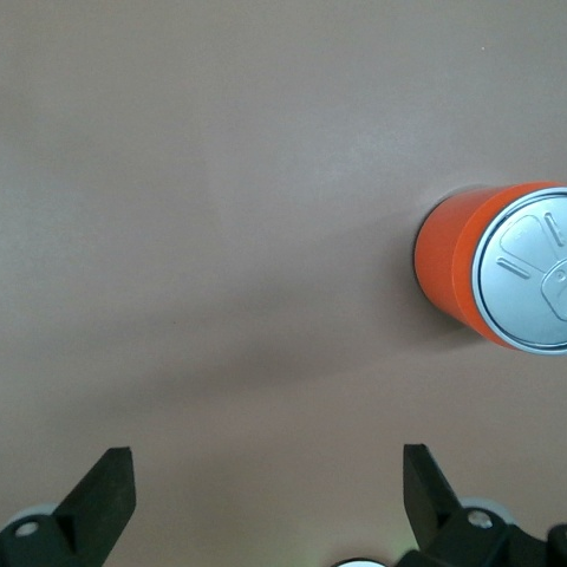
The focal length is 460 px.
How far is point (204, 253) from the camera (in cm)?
64.5
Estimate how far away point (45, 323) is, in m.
0.667
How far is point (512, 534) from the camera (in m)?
0.105
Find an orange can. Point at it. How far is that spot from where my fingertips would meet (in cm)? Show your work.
Where the fingertips would meet: at (269, 451), depth ≈ 16.4 cm
Orange can: at (534, 262), depth ≈ 44.6 cm
Forward = object depth - fingertip depth = 44.6 - 16.4 = 28.2 cm
Right of the fingertips ≈ 24.1 cm
Down from the fingertips ≈ -8.2 cm
Straight-line distance = √(forward² + right² + down²) = √(28.2² + 24.1² + (-8.2)²) = 38.0 cm
